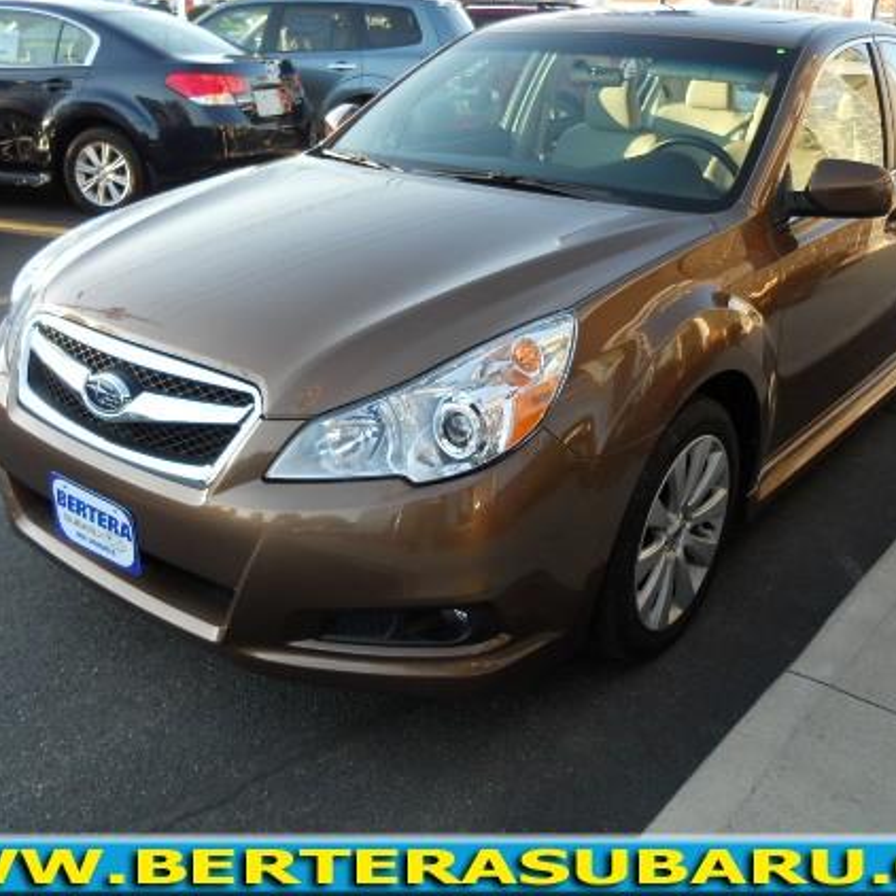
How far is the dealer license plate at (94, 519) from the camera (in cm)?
221.1
